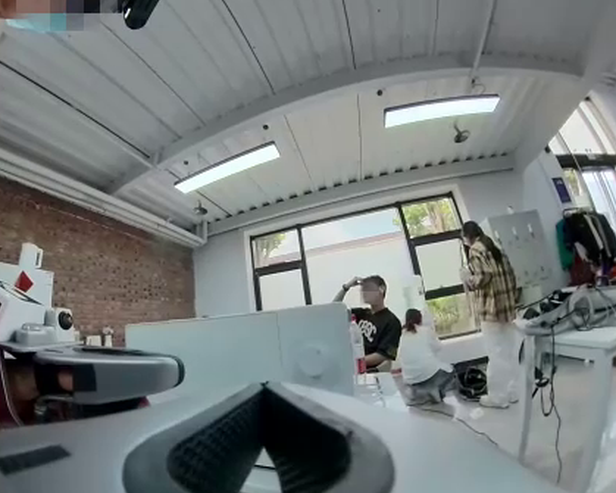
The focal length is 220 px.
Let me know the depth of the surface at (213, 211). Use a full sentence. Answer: In camera coordinates, the surface at (213, 211) has a depth of 11.1 feet.
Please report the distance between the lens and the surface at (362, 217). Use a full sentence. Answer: The z-distance from the camera to the surface at (362, 217) is 11.8 feet.
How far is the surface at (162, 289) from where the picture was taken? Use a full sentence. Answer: The surface at (162, 289) is at a depth of 9.5 feet.
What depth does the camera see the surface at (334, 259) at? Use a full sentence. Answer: By my estimate, the surface at (334, 259) is 11.5 feet from the camera.
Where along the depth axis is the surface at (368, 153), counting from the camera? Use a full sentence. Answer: The z-distance from the camera to the surface at (368, 153) is 9.3 feet.
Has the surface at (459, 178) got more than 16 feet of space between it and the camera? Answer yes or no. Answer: no
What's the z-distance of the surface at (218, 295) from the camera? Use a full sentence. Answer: The surface at (218, 295) appears at a camera distance of 11.7 feet.
